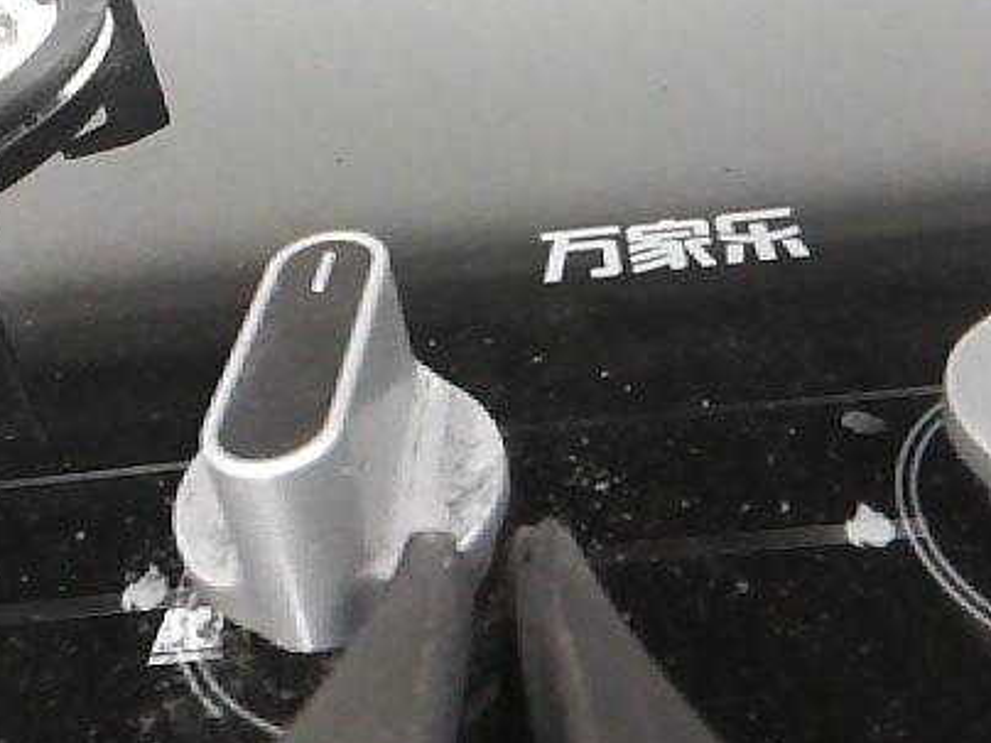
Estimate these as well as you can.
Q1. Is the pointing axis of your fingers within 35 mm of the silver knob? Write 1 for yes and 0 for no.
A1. 1

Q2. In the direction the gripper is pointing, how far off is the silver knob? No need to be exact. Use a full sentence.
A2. The fingertips would draw even with the silver knob after a forward move of 16 mm.

